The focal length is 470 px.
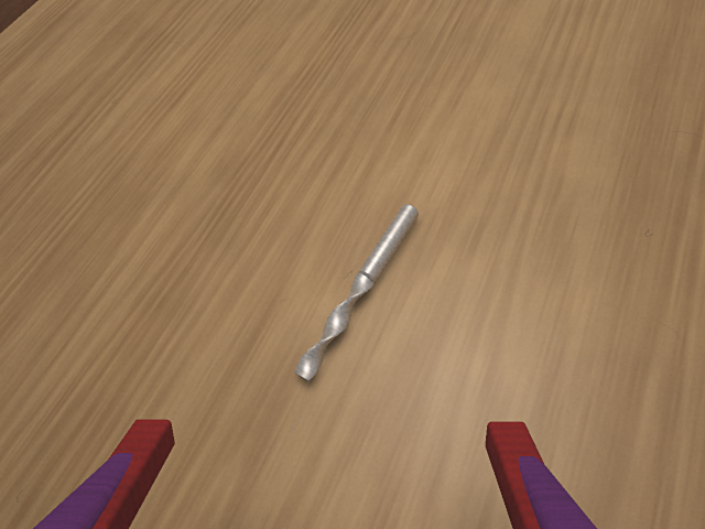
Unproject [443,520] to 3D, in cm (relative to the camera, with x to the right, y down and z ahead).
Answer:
(3.4, 9.6, 17.9)

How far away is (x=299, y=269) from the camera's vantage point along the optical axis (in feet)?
0.804

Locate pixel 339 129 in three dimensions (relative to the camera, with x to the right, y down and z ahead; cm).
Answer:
(-0.8, -8.3, 29.1)

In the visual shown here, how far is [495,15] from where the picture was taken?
0.320 metres

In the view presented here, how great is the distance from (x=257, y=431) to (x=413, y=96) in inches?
8.38

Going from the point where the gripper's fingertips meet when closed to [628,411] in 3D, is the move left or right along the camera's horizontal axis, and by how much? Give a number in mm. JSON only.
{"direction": "right", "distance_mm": 115}

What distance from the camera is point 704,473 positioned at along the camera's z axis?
0.565 ft

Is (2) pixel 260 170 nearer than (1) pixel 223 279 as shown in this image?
No

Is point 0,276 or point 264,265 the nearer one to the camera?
point 264,265

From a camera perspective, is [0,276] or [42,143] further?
[42,143]

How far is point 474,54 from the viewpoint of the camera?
0.998 ft

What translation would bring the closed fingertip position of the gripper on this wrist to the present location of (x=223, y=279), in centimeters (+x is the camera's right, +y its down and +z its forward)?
(-6.2, -3.5, 12.9)

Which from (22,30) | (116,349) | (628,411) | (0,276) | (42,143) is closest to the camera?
(628,411)

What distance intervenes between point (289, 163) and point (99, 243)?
12.0 centimetres

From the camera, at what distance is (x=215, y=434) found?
0.209 metres

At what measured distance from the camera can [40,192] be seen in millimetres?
308

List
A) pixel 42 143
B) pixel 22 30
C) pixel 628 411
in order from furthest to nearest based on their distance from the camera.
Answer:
pixel 22 30
pixel 42 143
pixel 628 411

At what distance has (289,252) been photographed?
0.825ft

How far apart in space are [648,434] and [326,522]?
0.128 meters

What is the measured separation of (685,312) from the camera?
202mm

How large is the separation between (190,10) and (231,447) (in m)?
0.349

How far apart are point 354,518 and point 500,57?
0.272 m

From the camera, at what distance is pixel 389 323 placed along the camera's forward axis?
222 millimetres

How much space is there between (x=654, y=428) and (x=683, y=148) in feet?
0.480

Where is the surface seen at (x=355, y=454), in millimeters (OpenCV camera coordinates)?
(1, 78, 196)

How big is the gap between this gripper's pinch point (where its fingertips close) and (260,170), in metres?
0.198
